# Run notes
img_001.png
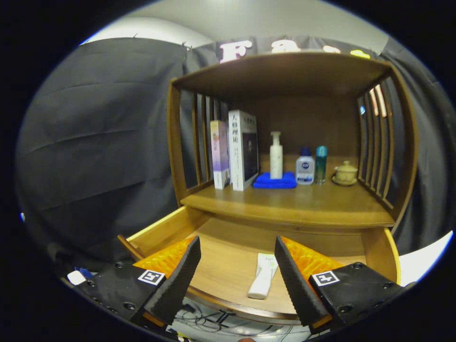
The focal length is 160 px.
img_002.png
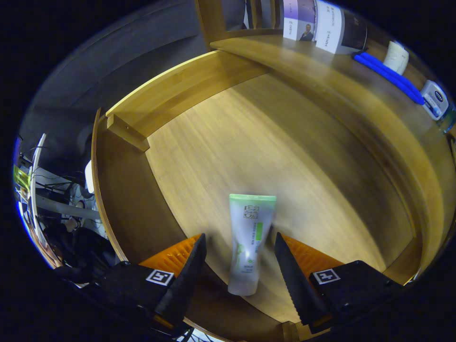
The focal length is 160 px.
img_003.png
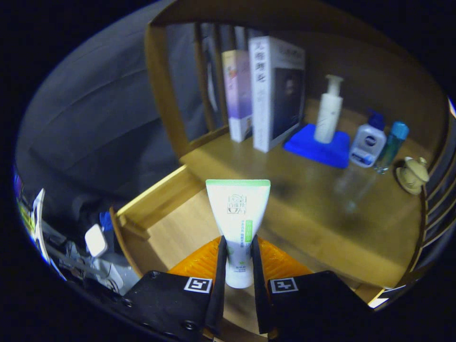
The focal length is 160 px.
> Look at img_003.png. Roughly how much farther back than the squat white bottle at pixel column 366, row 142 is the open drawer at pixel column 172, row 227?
0.130 meters more distance.
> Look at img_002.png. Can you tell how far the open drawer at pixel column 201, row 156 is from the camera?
0.222 meters from the camera.
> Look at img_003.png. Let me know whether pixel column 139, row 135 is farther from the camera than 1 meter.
no
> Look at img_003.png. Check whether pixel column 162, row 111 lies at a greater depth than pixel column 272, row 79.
yes
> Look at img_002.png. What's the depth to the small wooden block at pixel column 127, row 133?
Estimated at 0.203 meters.
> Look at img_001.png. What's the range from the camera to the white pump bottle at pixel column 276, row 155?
0.517 meters.
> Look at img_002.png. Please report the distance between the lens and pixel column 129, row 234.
It's roughly 0.109 meters from the lens.
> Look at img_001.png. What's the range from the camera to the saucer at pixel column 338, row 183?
Approximately 0.429 meters.
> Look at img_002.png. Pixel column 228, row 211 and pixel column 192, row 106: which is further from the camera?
Pixel column 192, row 106 is the more distant one.
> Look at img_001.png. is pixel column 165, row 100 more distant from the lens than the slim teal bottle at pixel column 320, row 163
yes
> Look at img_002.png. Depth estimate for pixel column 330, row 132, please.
Somewhere near 0.199 meters.
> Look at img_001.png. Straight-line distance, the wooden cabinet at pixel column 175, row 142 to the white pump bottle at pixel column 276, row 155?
It's about 0.332 meters.
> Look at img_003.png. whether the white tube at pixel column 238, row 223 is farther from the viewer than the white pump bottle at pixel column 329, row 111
no
